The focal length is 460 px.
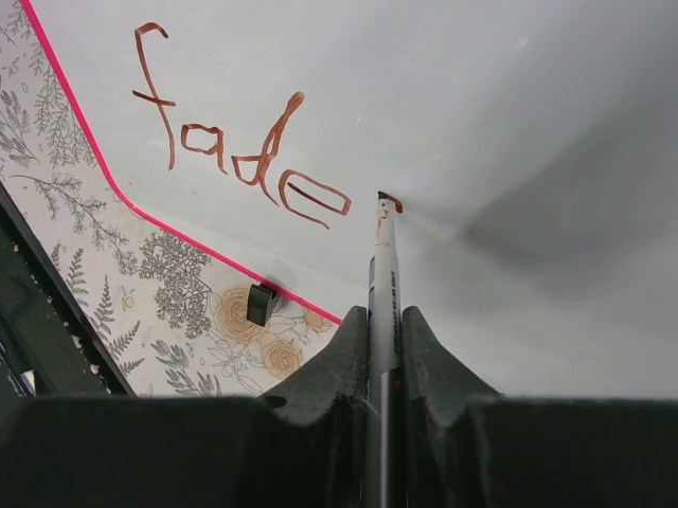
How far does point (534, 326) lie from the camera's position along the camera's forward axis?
210 millimetres

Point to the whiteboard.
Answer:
[592,116]

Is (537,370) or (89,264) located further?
(89,264)

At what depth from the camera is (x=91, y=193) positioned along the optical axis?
0.36 metres

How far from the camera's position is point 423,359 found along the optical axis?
94 mm

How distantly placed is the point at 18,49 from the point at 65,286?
18.4 cm

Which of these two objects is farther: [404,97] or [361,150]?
[361,150]

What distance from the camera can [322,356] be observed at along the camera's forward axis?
0.10 metres

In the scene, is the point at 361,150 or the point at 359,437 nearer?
the point at 359,437

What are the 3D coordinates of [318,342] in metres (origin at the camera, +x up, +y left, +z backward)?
(-0.061, 0.013, -0.316)

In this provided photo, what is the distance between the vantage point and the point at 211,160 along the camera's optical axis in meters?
0.24

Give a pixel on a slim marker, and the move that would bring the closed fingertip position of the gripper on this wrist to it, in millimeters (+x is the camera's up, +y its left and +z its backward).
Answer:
[384, 264], offset (17, 0, -4)

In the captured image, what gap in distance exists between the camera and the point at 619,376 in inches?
7.95

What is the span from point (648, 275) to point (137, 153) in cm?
26.1

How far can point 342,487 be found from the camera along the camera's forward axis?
0.07 m

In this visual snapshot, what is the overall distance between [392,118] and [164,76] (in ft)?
0.36

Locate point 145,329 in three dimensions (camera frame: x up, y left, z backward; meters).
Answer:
(-0.056, 0.141, -0.354)

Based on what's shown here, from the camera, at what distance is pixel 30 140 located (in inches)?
14.82

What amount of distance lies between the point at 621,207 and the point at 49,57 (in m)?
0.27
